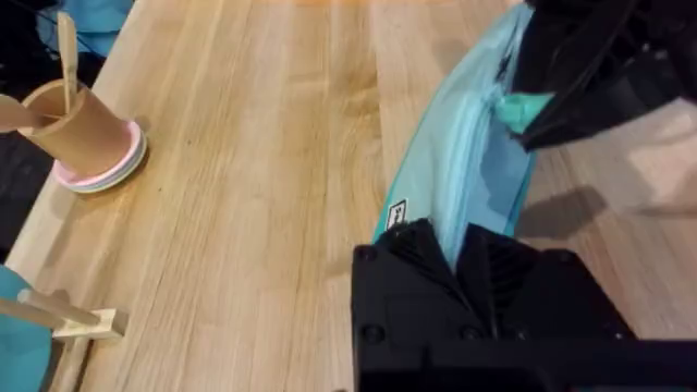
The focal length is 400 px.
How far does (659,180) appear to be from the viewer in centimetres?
27.1

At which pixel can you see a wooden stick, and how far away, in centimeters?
(68, 52), 29.1 centimeters

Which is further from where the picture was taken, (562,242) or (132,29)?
(132,29)

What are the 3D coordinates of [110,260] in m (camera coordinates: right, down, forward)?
(-0.183, 0.047, 0.308)

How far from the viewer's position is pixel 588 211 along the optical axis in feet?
0.875

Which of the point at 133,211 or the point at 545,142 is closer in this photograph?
the point at 545,142

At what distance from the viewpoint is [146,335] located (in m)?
0.269

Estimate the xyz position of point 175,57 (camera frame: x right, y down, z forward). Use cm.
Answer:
(-19.0, -16.0, 44.5)

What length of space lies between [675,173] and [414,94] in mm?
199

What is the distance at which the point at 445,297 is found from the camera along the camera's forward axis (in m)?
0.130

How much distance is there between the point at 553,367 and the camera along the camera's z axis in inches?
3.80

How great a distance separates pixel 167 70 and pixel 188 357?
31.6 centimetres

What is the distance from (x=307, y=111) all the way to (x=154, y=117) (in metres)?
0.159

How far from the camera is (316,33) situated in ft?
1.399

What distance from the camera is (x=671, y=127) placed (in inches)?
11.49

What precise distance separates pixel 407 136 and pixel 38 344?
29.8 cm

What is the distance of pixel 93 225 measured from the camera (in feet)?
1.084

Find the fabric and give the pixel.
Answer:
(468, 163)

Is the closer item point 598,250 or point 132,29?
point 598,250
